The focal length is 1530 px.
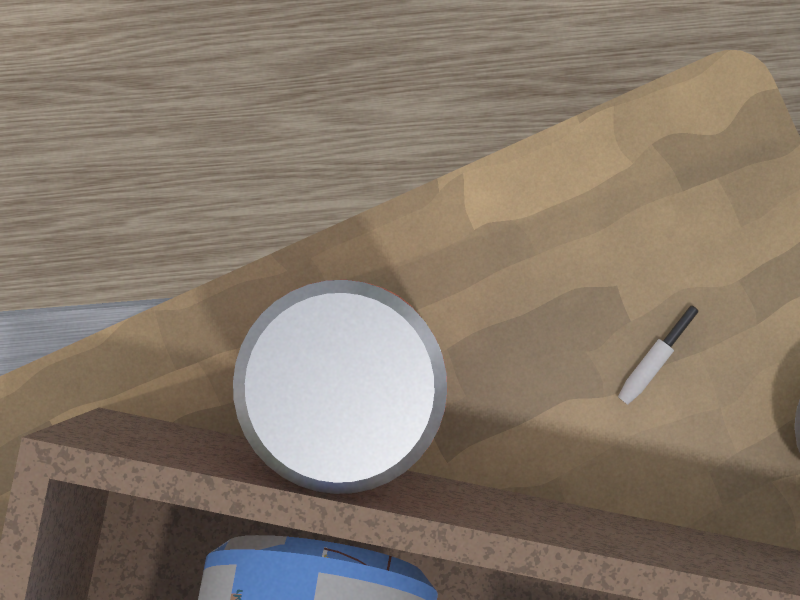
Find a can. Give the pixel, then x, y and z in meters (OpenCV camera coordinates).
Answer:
(340, 386), at (-0.018, 0.026, 0.466)

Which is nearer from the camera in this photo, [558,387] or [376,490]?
[376,490]

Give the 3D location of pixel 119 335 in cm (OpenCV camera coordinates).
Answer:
(-10.8, 1.4, 58.8)

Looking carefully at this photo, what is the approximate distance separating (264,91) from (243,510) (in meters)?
0.831

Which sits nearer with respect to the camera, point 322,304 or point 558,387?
point 322,304

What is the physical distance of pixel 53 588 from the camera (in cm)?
51.2

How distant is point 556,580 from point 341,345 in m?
0.098

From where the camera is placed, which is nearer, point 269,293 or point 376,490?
point 376,490

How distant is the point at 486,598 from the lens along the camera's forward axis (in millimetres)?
585

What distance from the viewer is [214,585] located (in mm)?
482

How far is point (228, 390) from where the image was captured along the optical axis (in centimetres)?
58.8

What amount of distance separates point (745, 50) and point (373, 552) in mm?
883

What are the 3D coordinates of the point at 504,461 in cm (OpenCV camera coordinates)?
(4.0, 6.2, 58.8)

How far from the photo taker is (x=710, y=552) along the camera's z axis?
52.8 centimetres

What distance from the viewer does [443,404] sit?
469 mm

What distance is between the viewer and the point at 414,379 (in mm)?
466

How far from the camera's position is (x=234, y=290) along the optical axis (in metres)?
0.588

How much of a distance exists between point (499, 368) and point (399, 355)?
128 mm
